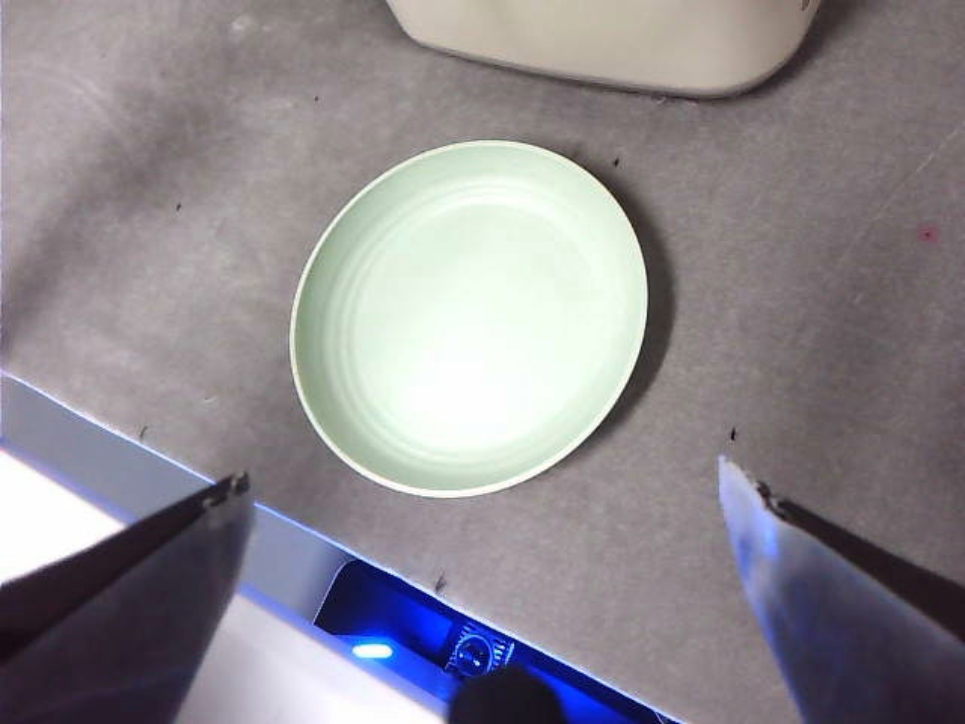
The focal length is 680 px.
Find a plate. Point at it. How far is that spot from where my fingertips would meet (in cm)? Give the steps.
Where the fingertips would meet: at (493, 491), depth ≈ 13.4 cm
Plate: at (471, 309), depth ≈ 37.9 cm
Forward = object depth - fingertip depth = 37.9 - 13.4 = 24.5 cm
Right of the fingertips ≈ -1.3 cm
Down from the fingertips ≈ -5.4 cm
Straight-line distance = √(forward² + right² + down²) = √(24.5² + (-1.3)² + (-5.4)²) = 25.1 cm
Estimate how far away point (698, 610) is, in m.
0.309
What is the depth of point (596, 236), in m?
0.364
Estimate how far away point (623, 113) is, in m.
0.393
